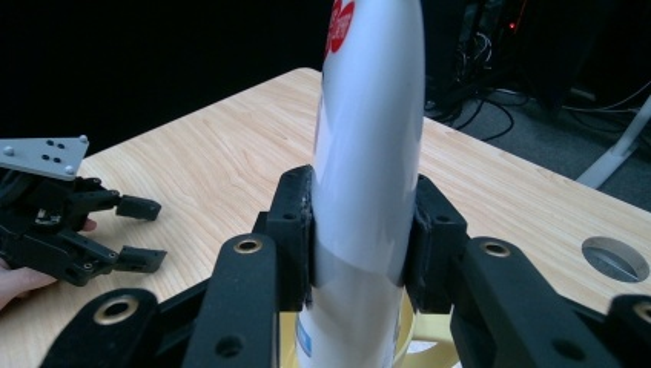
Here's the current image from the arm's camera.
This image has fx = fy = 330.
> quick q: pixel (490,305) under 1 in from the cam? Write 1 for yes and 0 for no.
0
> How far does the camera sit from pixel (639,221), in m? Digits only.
0.329
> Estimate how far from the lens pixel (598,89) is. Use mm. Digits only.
1654
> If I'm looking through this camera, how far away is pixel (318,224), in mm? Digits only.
77
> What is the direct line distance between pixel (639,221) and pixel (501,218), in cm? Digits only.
13.1
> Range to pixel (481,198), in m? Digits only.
0.365
